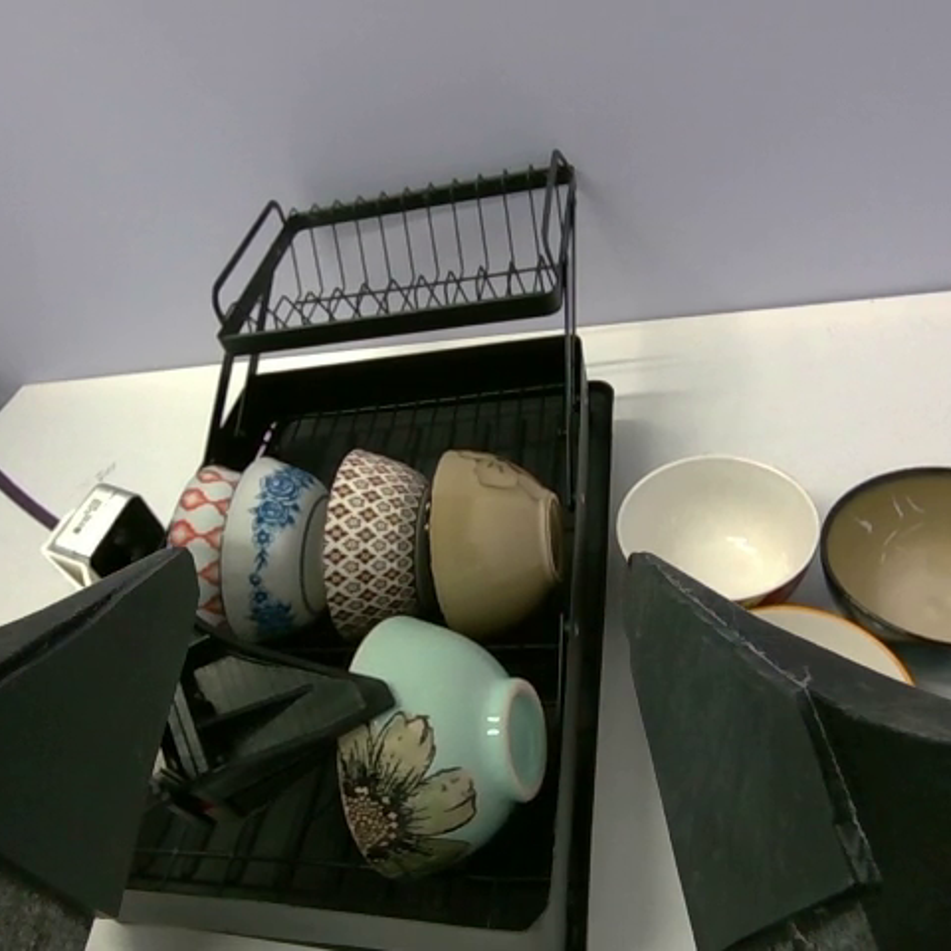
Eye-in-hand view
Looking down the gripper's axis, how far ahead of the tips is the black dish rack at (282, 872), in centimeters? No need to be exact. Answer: 2 centimeters
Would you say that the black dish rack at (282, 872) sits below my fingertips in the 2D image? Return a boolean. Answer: true
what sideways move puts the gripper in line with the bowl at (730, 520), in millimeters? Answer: 199 millimeters right
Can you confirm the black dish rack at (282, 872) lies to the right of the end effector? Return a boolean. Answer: false
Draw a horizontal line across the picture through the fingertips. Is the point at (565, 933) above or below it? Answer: below
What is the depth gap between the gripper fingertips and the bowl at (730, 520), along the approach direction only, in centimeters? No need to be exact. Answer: 22 centimeters
